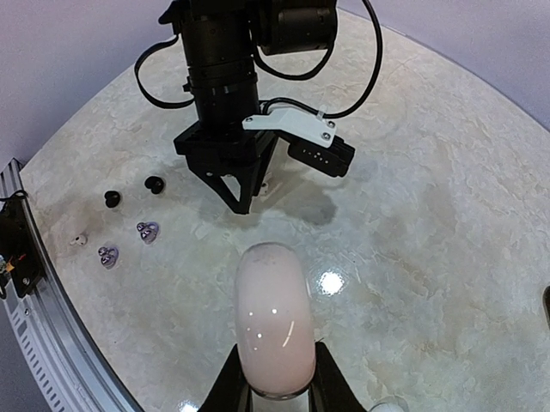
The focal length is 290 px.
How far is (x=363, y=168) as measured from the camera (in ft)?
1.15

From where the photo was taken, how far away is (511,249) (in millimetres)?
284

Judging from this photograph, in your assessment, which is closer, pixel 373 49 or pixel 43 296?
pixel 43 296

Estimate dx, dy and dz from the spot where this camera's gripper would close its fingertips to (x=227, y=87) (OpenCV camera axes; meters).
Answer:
(-0.040, -0.145, 0.124)

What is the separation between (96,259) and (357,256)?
32.8cm

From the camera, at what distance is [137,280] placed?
0.32 meters

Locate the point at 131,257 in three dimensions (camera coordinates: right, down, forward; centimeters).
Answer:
(-18.0, 6.6, 33.2)

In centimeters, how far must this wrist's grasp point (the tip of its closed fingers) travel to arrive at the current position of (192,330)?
23.3

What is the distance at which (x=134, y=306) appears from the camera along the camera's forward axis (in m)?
0.31

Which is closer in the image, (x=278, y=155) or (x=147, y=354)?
(x=147, y=354)

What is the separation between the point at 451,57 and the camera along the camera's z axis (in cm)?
43.5

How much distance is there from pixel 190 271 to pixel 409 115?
0.36 metres

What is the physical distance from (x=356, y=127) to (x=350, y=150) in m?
0.16

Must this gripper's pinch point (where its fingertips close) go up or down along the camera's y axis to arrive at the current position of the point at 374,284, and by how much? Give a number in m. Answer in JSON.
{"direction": "down", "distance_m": 0.032}

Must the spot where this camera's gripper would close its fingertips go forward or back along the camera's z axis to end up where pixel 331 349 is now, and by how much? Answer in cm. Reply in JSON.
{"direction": "forward", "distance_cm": 17.6}

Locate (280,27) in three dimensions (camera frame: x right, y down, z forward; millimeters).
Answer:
(3, -137, 198)

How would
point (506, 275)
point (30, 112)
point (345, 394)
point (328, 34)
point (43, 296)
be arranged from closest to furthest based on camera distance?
1. point (345, 394)
2. point (328, 34)
3. point (506, 275)
4. point (43, 296)
5. point (30, 112)

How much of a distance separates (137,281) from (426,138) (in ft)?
1.37

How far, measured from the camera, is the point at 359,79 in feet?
1.36

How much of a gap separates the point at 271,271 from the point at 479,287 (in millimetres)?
315

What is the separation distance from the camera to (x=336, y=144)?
238mm

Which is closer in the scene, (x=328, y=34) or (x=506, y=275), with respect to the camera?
(x=328, y=34)

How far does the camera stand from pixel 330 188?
13.53 inches

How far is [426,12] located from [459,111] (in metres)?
0.20

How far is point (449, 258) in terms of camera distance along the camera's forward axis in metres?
0.29

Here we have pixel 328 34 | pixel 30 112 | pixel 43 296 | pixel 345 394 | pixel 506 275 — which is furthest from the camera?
pixel 30 112

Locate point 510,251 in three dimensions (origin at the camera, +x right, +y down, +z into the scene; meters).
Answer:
(0.295, 0.058, 0.284)
